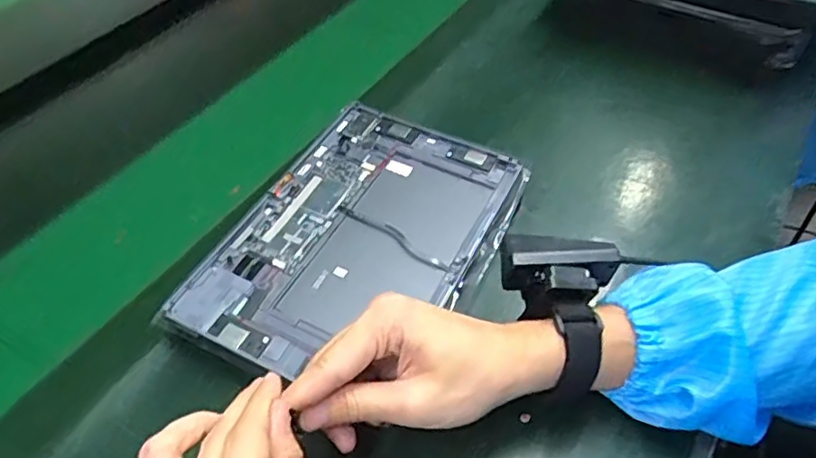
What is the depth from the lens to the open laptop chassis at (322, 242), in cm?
47.5
